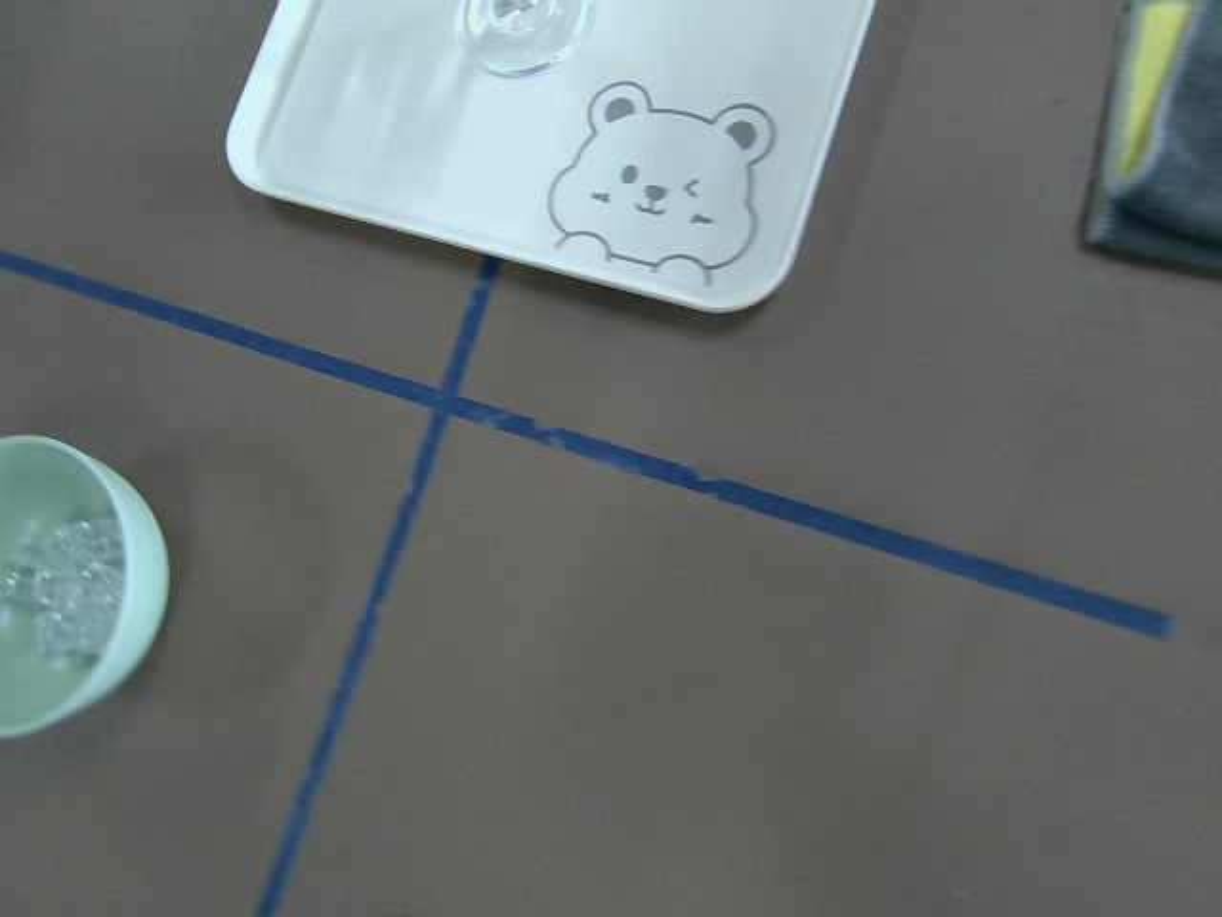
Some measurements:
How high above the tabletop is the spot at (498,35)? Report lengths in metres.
0.000 metres
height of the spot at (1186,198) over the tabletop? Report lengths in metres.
0.019 metres
